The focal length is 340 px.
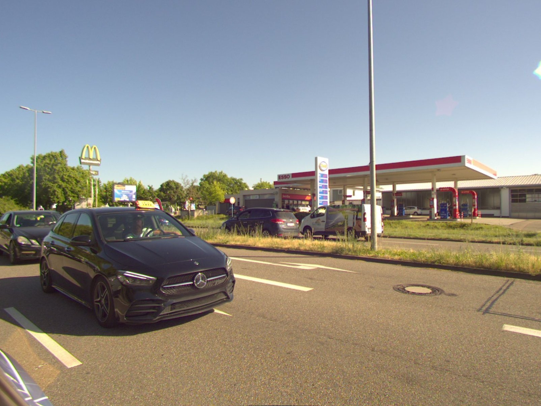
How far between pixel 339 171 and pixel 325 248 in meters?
29.8

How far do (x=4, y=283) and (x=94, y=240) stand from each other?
400 cm

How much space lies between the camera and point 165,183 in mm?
73968

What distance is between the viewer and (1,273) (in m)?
8.33

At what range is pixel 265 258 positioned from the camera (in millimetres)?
10052

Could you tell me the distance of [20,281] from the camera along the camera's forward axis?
7295 mm

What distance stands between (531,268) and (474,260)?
3.49 ft

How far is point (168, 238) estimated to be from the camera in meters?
5.46

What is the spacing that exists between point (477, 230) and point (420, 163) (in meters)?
11.2

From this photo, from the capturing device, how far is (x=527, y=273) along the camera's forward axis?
22.1 ft

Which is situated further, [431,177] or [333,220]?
[431,177]

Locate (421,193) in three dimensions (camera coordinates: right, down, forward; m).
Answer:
(25.09, -1.53, 55.26)

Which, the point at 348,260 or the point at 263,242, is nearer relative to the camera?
the point at 348,260

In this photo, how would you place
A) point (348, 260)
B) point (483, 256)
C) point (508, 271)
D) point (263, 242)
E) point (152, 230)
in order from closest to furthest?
point (152, 230)
point (508, 271)
point (483, 256)
point (348, 260)
point (263, 242)

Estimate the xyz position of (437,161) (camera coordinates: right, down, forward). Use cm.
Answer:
(1604, -384, 3180)

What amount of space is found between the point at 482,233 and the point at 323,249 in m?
17.2

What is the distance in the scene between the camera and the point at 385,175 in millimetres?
38510

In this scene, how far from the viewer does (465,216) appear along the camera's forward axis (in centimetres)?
4078

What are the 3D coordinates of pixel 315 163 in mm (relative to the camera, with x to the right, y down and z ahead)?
(4164, -3556, 31105)

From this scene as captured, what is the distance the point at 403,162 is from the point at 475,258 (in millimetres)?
28166

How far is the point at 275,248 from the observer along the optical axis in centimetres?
1141

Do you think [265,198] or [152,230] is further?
[265,198]

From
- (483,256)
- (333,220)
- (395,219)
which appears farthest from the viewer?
(333,220)
